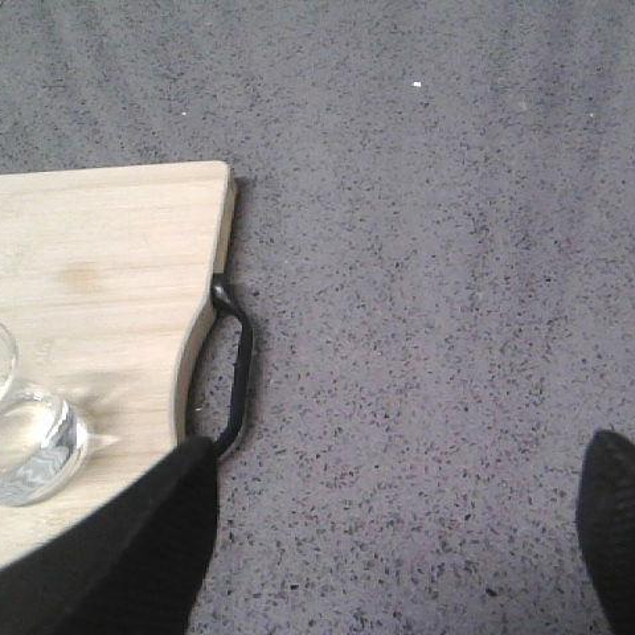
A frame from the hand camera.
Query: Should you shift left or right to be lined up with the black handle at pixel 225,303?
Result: left
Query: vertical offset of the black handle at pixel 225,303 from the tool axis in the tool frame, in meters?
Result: down by 0.037 m
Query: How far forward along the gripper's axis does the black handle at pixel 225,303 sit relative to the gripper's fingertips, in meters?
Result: roughly 0.190 m
